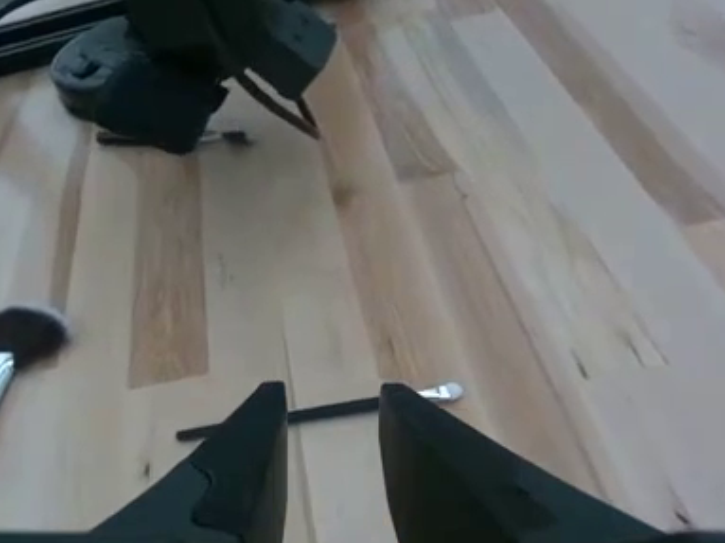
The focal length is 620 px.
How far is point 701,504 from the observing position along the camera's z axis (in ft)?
0.860

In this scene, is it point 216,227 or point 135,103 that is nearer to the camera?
point 135,103

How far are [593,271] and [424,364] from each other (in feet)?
0.347

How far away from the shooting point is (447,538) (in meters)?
0.076

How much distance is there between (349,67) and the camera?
1.655ft

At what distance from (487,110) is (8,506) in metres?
0.384

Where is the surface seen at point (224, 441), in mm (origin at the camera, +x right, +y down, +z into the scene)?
(-18, 22, 78)

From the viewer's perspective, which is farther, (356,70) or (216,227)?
(356,70)

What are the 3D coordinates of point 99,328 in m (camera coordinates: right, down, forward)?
(-0.156, 0.034, 0.347)

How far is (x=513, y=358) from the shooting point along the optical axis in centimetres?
31.3

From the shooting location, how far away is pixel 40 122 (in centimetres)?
50.5

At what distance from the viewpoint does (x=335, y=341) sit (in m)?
0.328

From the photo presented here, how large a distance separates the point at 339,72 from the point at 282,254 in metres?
0.198

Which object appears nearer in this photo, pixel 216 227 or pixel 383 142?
pixel 216 227

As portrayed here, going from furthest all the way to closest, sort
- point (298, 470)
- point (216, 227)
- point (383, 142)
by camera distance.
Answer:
point (383, 142)
point (216, 227)
point (298, 470)

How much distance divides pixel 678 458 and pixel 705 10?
370 mm

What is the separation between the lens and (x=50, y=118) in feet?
1.664

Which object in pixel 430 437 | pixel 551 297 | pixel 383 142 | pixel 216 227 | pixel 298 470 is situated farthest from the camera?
pixel 383 142

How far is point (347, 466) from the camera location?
0.281 metres

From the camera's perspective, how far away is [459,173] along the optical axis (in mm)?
408

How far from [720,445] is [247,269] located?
249 millimetres

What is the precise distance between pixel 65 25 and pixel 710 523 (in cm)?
64.8

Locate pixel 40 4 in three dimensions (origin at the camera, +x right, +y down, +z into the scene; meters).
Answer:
(-0.347, -0.290, 0.632)
